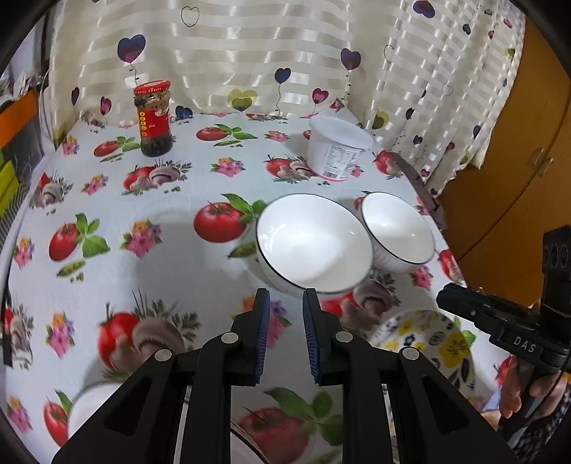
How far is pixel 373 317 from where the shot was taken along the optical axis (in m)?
0.23

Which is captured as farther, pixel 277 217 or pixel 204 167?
pixel 204 167

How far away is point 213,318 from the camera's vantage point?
0.648 ft

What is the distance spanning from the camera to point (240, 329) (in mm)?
87

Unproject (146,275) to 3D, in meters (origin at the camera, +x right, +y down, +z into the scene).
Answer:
(-0.151, 0.039, 0.206)

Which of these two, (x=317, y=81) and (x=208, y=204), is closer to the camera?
(x=208, y=204)

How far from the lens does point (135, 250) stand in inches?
8.62

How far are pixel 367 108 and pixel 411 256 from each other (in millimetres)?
429

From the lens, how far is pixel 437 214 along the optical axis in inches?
24.20

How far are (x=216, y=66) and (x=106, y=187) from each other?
1.107 feet

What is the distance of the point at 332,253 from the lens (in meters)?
0.27

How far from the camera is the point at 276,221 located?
0.23m

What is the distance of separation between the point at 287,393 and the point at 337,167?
335 mm

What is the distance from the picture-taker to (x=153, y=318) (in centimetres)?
18.1

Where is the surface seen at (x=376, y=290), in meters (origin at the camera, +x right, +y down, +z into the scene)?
(0.117, 0.064, 0.256)

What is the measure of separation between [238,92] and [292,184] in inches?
11.74

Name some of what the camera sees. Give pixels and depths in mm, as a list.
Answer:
- heart-print curtain (250,54): 349 mm
- red-lidded jar (153,118): 274 mm
- upturned white tub (335,148): 322 mm

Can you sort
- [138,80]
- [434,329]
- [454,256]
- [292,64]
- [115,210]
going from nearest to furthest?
[434,329] → [115,210] → [138,80] → [292,64] → [454,256]
